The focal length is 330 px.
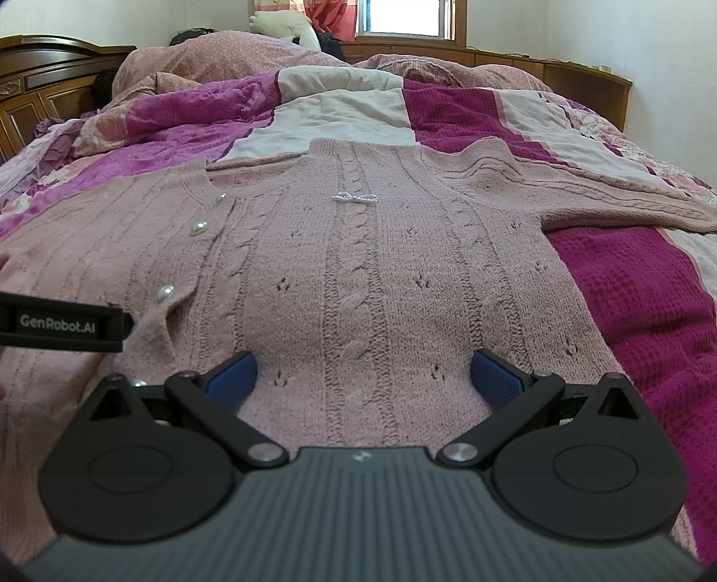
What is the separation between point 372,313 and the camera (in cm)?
15.3

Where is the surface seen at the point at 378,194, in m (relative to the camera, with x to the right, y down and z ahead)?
(0.012, -0.070, 0.277)

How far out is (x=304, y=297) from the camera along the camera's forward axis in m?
0.160

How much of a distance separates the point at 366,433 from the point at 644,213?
0.312m

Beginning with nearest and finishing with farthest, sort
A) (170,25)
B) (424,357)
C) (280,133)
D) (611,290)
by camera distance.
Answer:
(424,357) < (611,290) < (280,133) < (170,25)

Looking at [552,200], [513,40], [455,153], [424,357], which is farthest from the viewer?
[513,40]

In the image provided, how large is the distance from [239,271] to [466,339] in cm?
12.2

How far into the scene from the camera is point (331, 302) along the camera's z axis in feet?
0.516

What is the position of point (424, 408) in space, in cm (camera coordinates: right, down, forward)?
(2.3, 5.1, 12.0)

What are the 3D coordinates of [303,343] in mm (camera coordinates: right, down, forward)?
(-26, 29, 143)

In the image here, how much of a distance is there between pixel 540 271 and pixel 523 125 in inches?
19.55

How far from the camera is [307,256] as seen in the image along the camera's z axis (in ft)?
0.613

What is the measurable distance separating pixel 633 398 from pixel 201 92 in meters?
0.847

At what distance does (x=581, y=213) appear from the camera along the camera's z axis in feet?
0.745

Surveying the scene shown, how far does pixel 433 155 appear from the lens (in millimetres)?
363

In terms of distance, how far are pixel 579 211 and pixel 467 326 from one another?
169mm

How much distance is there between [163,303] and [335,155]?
271mm

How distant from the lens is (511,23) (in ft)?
6.684

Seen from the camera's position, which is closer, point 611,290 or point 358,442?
point 358,442

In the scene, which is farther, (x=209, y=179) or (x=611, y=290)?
(x=209, y=179)

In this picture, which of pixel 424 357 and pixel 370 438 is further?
pixel 424 357

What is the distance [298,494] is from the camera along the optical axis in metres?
0.045

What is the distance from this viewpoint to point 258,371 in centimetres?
13.4
